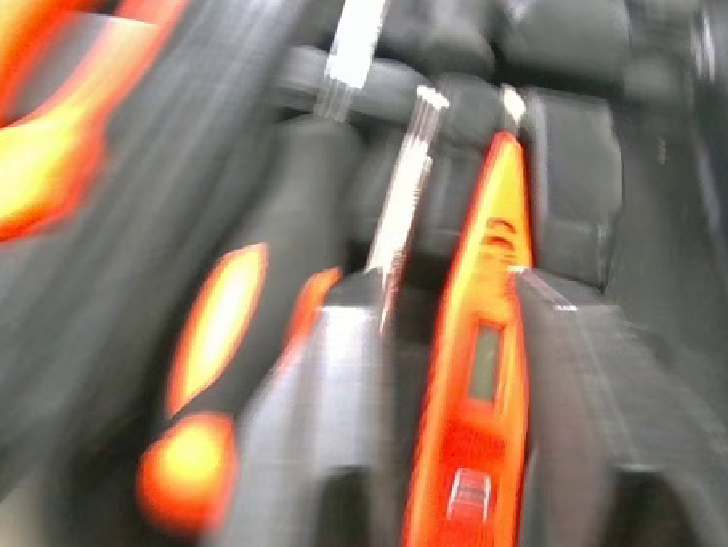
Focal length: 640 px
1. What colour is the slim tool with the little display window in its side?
Orange
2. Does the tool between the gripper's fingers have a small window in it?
Yes, it has a small rectangular window in its side.
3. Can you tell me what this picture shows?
A blurry close-up of orange and black hand tools lying in a dark moulded tray, with gripper fingers reaching in from the bottom.
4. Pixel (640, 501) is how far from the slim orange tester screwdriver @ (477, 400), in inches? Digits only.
1.7
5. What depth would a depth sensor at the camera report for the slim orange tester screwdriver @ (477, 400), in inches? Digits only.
4.1
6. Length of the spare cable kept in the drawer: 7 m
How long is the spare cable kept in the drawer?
7 m
